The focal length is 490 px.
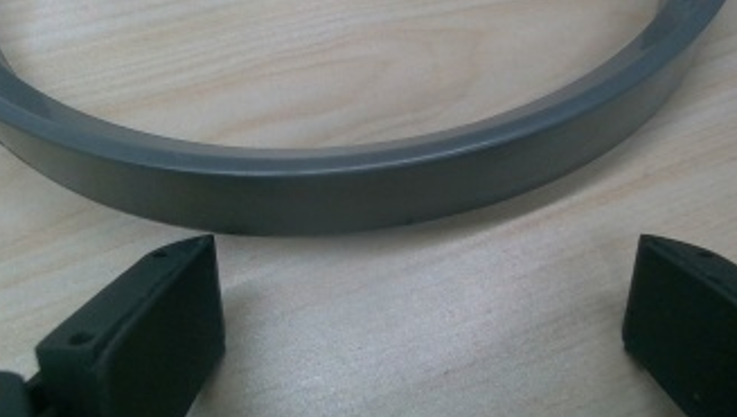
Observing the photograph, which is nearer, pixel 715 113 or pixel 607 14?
pixel 715 113

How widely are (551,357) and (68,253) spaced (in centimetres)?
10.7

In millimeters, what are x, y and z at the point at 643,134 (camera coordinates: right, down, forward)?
(72, -19, 127)

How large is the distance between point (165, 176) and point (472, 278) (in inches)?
2.64

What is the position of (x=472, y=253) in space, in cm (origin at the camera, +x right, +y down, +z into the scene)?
(2.3, 1.0, 10.9)

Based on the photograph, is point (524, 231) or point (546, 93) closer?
point (524, 231)

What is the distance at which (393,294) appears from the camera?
10.5 cm

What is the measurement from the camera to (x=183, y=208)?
10.6 centimetres

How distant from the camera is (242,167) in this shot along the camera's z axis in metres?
0.095

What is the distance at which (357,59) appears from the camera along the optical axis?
0.141 m

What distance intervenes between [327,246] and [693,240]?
0.276 feet

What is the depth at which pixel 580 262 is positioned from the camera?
108 millimetres

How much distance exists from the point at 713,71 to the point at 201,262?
147mm

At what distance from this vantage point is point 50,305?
103 mm

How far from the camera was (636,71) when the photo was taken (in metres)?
0.108

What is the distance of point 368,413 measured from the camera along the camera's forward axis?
9.2 cm

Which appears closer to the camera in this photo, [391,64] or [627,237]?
[627,237]

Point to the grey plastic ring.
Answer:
(350, 179)
